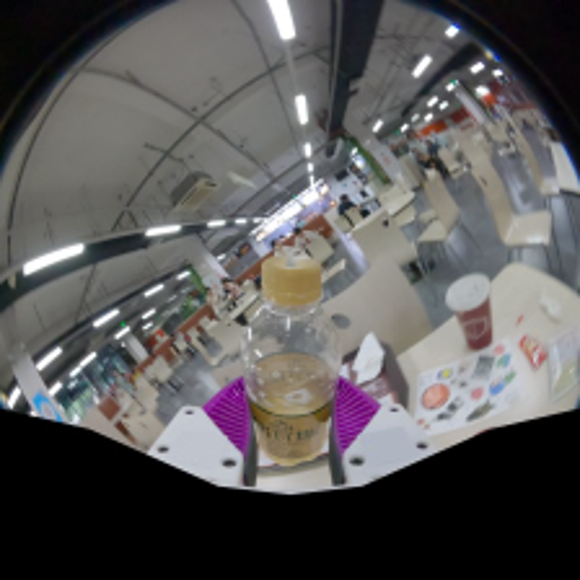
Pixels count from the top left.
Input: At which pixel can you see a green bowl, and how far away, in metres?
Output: not in the image
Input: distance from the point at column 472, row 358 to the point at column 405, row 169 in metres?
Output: 6.284
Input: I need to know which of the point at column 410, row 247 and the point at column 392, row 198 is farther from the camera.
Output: point at column 392, row 198
